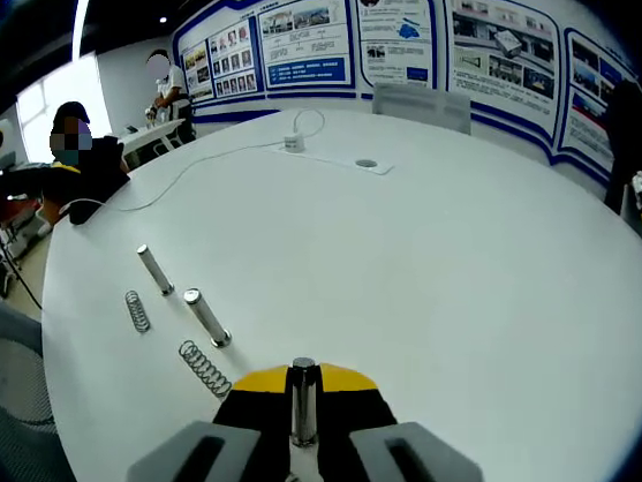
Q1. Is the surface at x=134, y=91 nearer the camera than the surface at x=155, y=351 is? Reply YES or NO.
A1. NO.

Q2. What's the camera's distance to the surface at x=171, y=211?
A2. About 13.5 in.

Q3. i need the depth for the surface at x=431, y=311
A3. About 7.2 in.

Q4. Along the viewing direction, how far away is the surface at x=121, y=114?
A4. About 105.6 in.

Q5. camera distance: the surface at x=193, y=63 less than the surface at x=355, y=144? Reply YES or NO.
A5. NO.

